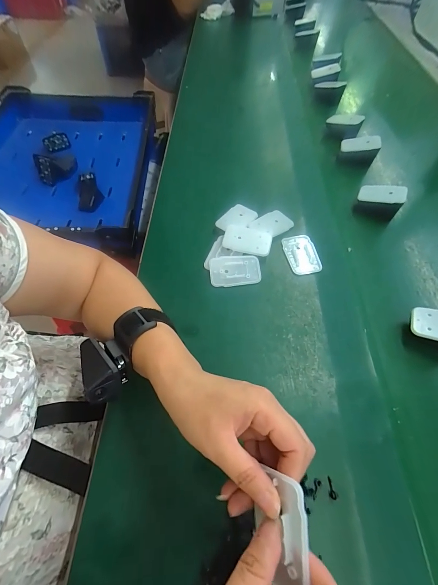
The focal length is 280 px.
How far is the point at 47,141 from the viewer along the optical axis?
75.7 centimetres

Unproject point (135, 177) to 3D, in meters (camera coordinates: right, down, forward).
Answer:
(-0.254, -0.348, 0.840)

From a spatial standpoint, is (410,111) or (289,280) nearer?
(289,280)

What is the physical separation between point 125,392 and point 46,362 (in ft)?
0.45

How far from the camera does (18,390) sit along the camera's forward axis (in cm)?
21.0

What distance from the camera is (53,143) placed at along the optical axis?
2.556ft

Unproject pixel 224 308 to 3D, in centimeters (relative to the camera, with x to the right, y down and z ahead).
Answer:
(0.7, 2.1, 36.1)

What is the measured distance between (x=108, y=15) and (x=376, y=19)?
1.45 m

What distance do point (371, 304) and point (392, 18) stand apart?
3.862 feet

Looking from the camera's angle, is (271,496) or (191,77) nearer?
(271,496)

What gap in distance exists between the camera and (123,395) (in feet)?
0.97

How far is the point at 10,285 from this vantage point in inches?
8.58

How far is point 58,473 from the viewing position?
0.861 feet

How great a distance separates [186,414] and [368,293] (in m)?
0.31

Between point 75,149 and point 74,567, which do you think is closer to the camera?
point 74,567

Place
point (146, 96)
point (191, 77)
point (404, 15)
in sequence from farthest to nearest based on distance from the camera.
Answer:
1. point (404, 15)
2. point (146, 96)
3. point (191, 77)

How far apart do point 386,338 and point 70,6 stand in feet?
9.00

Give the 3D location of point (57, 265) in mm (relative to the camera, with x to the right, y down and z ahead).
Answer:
(-152, -25, 261)

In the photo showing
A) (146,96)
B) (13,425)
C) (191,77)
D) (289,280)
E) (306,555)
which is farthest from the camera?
(146,96)

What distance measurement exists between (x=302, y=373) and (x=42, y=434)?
28.3 centimetres

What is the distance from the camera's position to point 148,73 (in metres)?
1.18

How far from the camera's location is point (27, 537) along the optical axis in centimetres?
25.2

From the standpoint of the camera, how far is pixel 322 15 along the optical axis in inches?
53.08
